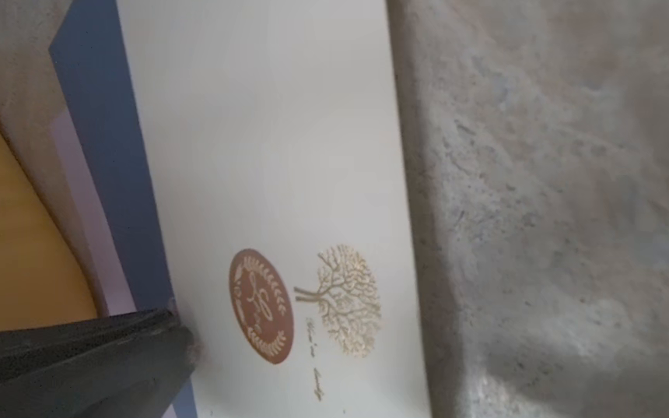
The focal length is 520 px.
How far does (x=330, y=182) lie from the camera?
128 mm

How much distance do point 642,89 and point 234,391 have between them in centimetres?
15.3

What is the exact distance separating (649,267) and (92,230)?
0.748ft

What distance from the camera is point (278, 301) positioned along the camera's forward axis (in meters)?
0.154

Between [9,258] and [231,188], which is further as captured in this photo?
[9,258]

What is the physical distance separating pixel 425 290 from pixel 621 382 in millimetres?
44

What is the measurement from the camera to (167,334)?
0.192 m

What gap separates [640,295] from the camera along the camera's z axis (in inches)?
3.10

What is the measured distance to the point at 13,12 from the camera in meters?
0.266

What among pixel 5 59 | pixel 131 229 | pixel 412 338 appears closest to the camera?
pixel 412 338

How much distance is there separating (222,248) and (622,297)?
12.1 centimetres

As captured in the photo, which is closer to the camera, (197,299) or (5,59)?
(197,299)

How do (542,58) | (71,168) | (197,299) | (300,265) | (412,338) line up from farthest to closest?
(71,168) > (197,299) > (300,265) > (412,338) > (542,58)

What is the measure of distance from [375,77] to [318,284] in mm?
53

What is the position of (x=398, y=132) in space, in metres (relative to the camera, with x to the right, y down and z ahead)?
(0.014, -0.015, 0.109)

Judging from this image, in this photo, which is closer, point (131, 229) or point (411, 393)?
point (411, 393)

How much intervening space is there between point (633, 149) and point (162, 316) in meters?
0.168

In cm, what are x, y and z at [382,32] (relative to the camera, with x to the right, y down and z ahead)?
(1.0, -3.4, 10.7)

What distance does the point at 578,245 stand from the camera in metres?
0.085

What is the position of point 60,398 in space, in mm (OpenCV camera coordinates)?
(-73, 48, 169)

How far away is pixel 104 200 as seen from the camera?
23.3 cm

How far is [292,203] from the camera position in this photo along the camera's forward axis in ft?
0.459

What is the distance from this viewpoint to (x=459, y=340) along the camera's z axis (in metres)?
0.110
